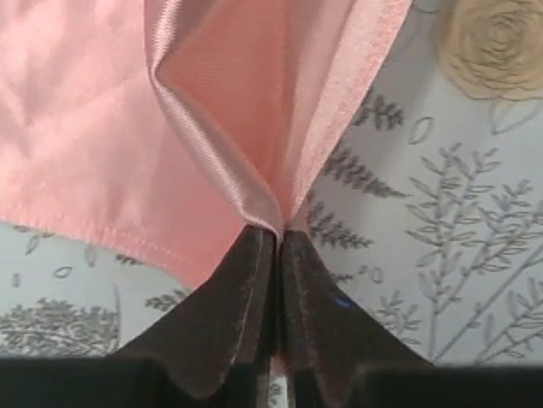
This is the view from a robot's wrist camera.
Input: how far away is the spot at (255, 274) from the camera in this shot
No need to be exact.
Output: 113 millimetres
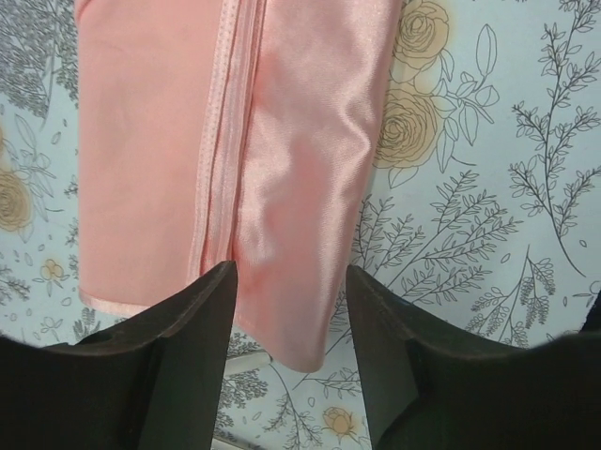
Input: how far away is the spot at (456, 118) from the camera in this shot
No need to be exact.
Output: 167 millimetres
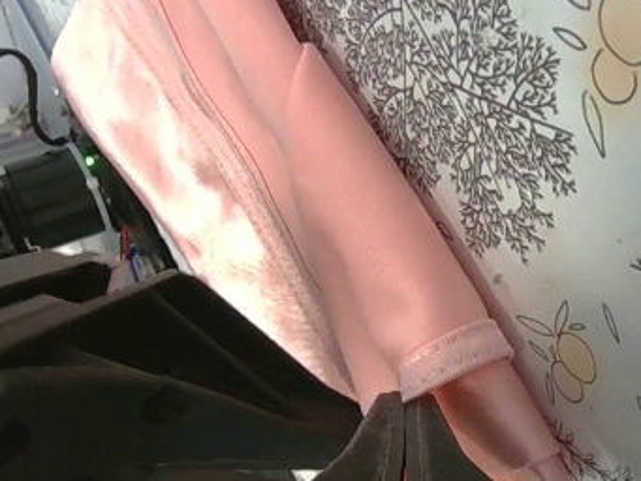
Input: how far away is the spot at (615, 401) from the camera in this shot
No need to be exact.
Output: 122 millimetres
